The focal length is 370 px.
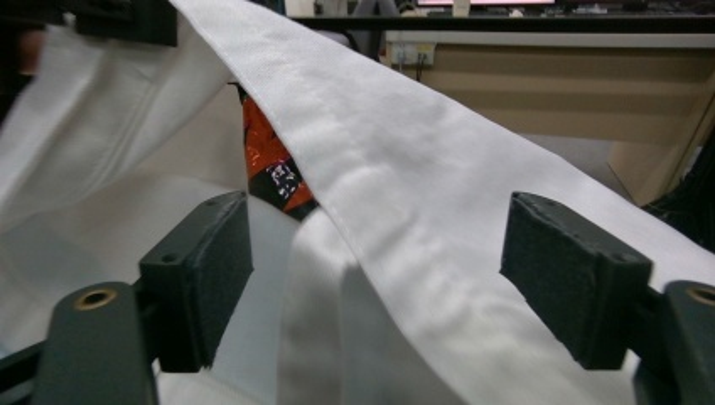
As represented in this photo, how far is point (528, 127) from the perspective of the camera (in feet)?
5.065

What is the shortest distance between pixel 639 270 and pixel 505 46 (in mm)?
1555

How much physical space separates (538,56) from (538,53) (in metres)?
0.012

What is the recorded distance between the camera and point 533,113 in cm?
151.1

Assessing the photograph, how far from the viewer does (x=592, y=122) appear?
4.842 feet

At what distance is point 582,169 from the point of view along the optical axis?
1996mm

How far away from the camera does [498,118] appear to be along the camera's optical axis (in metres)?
1.554

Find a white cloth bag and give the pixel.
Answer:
(405,161)

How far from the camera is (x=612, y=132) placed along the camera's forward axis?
148.0cm

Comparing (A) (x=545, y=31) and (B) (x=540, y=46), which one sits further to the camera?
(B) (x=540, y=46)

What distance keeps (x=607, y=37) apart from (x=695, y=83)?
370 mm

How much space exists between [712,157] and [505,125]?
2.190 ft

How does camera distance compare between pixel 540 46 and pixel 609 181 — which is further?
pixel 609 181

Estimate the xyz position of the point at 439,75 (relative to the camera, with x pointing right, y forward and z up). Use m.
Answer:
(0.341, 1.507, 0.522)

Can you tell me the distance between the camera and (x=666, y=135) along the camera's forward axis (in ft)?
4.738

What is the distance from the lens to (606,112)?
1.444 metres

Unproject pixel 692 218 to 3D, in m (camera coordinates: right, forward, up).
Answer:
(1.079, 1.170, -0.053)
